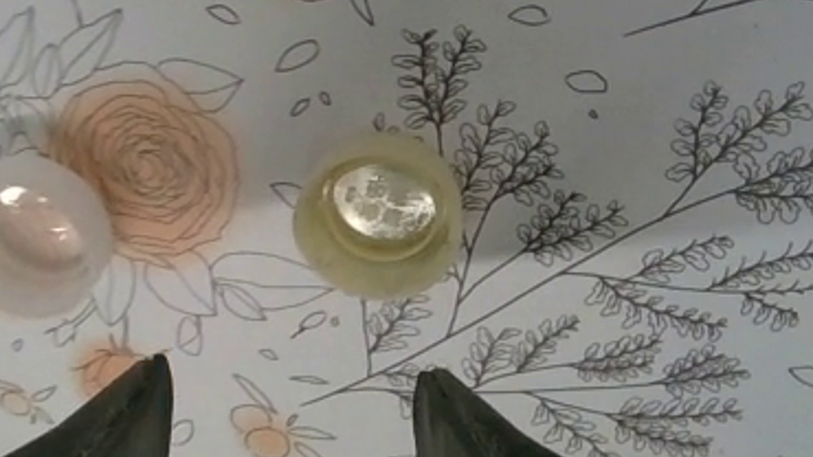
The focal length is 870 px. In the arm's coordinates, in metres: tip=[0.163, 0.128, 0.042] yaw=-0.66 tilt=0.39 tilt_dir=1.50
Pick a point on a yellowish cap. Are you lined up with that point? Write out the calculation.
Yellowish cap: pixel (379, 212)
Going straight down, the gripper lands at: (329, 280)
Offset right in the picture ≈ 0.011 m
Offset up in the picture ≈ 0.020 m
Picture right, in the arm's axes = (cos(yaw), sin(yaw)) = (cos(-0.66), sin(-0.66)) = (0.790, -0.613)
Picture up, in the arm's axes = (-sin(yaw), cos(yaw)) = (0.613, 0.790)
Move = offset right · picture right + offset up · picture up = 0.011 · (0.790, -0.613) + 0.020 · (0.613, 0.790) = (0.021, 0.009) m
Goal = tip + move = (0.163, 0.128) + (0.021, 0.009) = (0.184, 0.137) m
Distance to move = √(0.021² + 0.009²) = 0.023 m
Lined up (within 0.02 m)? 0.023 ≥ 0.02, so no
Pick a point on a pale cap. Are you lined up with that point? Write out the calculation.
Pale cap: pixel (27, 238)
Going straight down, the gripper lands at: (329, 280)
Offset right in the picture ≈ -0.064 m
Offset up in the picture ≈ 0.004 m
Picture right, in the arm's axes = (cos(yaw), sin(yaw)) = (cos(-0.66), sin(-0.66)) = (0.790, -0.613)
Picture up, in the arm's axes = (-sin(yaw), cos(yaw)) = (0.613, 0.790)
Move = offset right · picture right + offset up · picture up = -0.064 · (0.790, -0.613) + 0.004 · (0.613, 0.790) = (-0.048, 0.042) m
Goal = tip + move = (0.163, 0.128) + (-0.048, 0.042) = (0.115, 0.170) m
Distance to move = √((-0.048)² + 0.042²) = 0.064 m
Lined up (within 0.02 m)? 0.064 ≥ 0.02, so no
